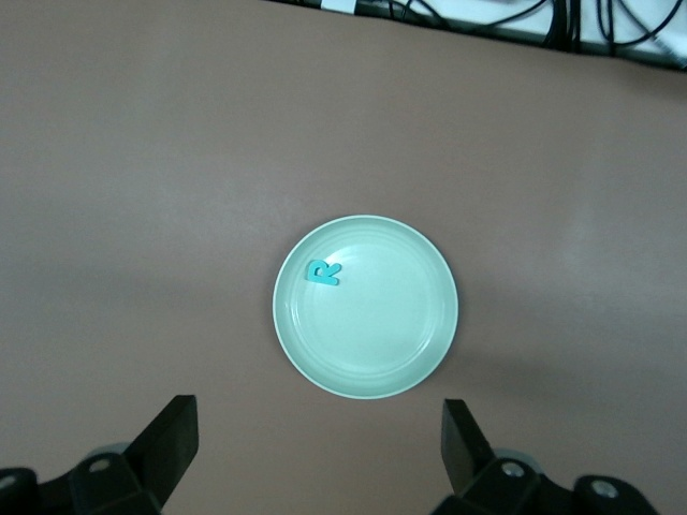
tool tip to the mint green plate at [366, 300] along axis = 30.7 cm
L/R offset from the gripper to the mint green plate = Right by 3.2 cm
